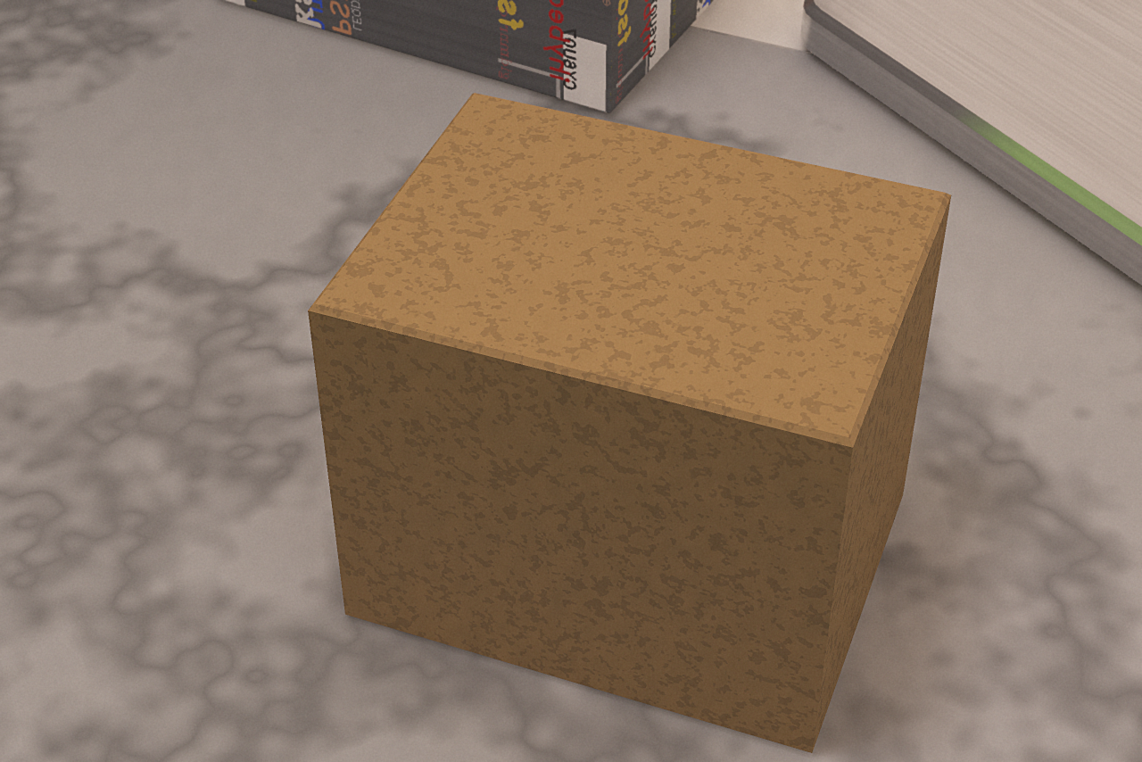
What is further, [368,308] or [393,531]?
[393,531]

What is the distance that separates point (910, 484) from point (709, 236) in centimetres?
7.5

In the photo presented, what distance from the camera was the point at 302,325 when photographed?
1.161ft

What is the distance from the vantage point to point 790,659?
10.55 inches

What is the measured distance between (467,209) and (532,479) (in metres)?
0.041

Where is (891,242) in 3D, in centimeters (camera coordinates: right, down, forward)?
(4.5, -2.0, 26.8)

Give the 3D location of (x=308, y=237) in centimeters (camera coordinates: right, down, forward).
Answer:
(-5.2, -2.8, 37.4)

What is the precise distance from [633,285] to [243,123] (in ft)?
0.551

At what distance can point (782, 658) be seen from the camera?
0.881ft

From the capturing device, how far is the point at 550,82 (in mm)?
407

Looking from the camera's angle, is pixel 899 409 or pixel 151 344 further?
pixel 151 344

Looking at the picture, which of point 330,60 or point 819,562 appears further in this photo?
point 330,60

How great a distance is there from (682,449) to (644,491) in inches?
0.43

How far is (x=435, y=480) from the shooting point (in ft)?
0.890

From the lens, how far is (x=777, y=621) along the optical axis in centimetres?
26.4

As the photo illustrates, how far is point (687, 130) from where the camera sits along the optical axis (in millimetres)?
401

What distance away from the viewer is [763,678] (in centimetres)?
27.3
